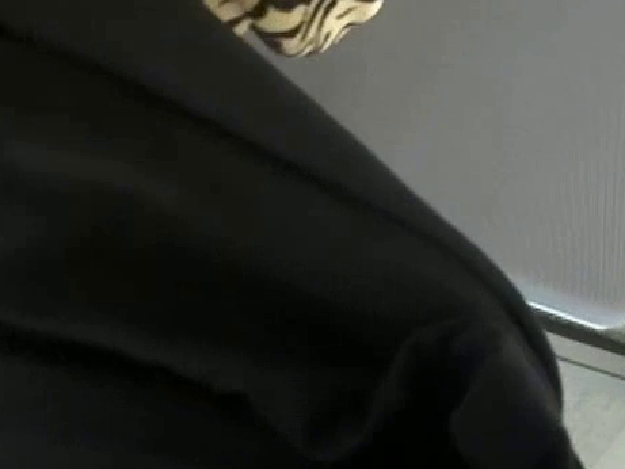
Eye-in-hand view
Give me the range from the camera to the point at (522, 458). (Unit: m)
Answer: 0.133 m
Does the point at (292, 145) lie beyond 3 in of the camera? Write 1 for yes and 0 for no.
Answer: 1
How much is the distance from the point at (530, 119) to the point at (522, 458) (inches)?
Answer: 24.7 in
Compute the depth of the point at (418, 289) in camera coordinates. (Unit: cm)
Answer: 14.6 cm
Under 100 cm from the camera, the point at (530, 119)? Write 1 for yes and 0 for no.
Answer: 1
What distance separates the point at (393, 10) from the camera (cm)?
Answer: 67.3 cm
